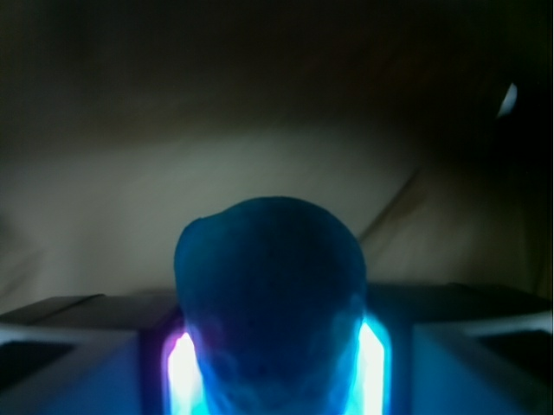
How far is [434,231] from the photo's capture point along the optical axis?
95mm

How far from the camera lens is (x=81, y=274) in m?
0.089

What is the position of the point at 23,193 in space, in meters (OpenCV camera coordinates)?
(-0.080, -0.006, 0.089)

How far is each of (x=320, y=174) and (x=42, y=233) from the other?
0.093 m

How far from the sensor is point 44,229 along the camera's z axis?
8.9cm

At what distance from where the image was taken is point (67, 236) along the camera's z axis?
0.292ft

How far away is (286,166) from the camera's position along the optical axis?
0.094m

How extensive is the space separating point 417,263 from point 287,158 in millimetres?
56

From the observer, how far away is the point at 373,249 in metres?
0.094

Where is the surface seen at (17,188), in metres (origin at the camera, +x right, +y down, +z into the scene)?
(-0.082, -0.008, 0.089)

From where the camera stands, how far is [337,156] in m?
0.095

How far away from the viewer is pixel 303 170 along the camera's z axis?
9.4 cm

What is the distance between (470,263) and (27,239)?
15.0 cm

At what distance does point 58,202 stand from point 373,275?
0.106m

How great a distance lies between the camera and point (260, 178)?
94 millimetres

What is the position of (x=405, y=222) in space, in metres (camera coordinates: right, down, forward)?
(0.048, 0.004, 0.095)
